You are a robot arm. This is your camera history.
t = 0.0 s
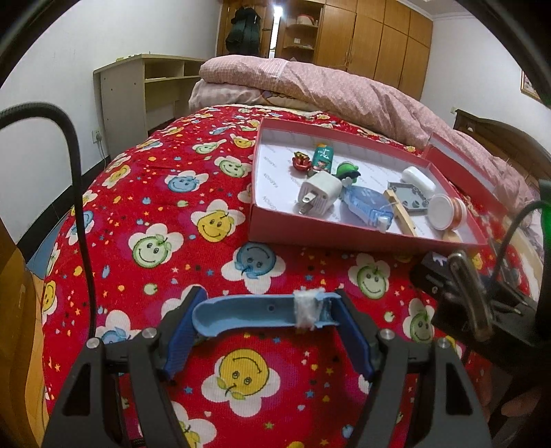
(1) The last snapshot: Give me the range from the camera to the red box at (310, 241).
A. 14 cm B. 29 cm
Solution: A.
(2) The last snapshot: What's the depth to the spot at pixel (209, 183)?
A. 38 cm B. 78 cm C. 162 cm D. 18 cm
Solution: D.
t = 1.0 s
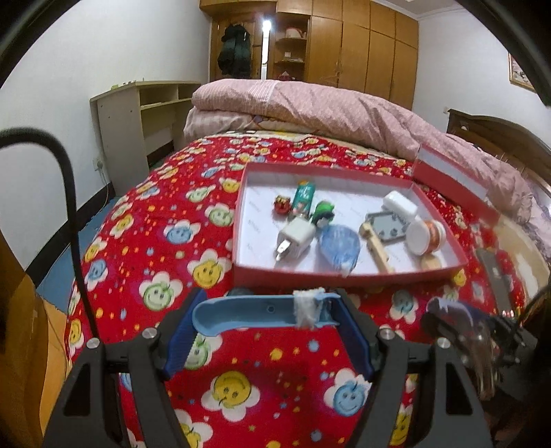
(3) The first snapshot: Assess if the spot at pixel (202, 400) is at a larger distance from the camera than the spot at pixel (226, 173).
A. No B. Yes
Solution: A.
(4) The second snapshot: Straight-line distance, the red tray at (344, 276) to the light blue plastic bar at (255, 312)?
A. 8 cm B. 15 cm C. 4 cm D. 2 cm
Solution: A.
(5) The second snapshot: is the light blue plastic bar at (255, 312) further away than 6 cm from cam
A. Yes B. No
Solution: A.
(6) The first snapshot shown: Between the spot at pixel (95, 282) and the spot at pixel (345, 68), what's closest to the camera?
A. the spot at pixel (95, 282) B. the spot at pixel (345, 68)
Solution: A.
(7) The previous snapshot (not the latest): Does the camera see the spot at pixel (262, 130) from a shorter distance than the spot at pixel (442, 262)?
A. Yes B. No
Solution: B.
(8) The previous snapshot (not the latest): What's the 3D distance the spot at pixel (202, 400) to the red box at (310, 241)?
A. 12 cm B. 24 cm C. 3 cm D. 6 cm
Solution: A.
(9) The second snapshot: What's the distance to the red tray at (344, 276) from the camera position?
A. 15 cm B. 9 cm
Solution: A.
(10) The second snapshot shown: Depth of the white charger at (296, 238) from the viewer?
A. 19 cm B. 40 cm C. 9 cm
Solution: A.
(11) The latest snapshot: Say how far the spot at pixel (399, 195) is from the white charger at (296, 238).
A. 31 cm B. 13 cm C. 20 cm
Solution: C.
